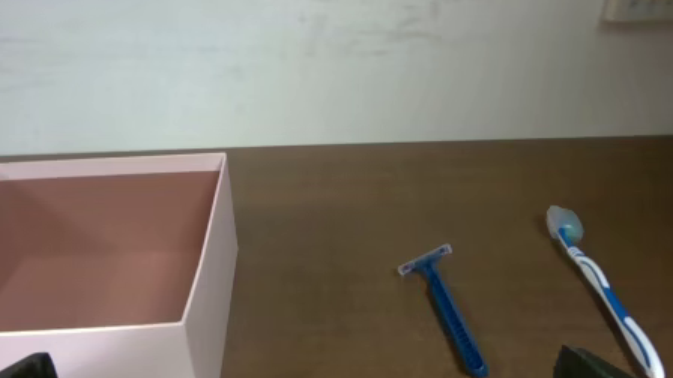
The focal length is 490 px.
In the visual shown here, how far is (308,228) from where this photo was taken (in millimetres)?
453

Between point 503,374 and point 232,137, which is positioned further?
point 232,137

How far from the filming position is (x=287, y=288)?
1.236 feet

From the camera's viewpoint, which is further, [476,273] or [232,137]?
[232,137]

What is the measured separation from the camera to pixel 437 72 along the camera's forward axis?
0.60m

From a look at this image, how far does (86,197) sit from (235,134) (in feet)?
0.87

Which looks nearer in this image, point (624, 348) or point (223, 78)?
point (624, 348)

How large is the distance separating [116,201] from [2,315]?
0.12 m

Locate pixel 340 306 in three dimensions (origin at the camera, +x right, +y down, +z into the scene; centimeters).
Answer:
(0.2, 8.7, 36.0)

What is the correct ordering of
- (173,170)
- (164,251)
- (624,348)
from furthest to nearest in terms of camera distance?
(164,251), (173,170), (624,348)

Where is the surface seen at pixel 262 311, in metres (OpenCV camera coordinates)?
(-0.055, 0.090, 0.353)

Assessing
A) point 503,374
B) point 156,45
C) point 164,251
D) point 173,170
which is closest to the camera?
point 503,374

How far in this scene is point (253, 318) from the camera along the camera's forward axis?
346mm

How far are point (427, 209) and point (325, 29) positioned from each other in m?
0.24

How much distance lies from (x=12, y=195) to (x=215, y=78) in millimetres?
282

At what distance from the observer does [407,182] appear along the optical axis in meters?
0.54

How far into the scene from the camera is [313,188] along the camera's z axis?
0.53m

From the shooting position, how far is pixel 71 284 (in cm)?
37.7

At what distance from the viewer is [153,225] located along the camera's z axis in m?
0.41

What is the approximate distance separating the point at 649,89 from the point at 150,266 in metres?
0.61

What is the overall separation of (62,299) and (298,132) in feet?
1.15

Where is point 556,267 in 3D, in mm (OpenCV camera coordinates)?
(175, 64, 406)

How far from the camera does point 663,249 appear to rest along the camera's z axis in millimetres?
430
